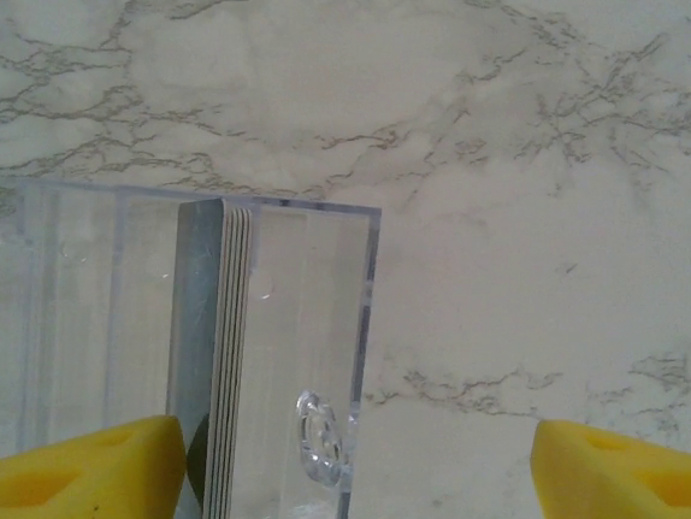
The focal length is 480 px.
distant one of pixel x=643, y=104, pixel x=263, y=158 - pixel x=643, y=104
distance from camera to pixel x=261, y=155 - 17.4cm
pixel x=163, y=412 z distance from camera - 17.4cm
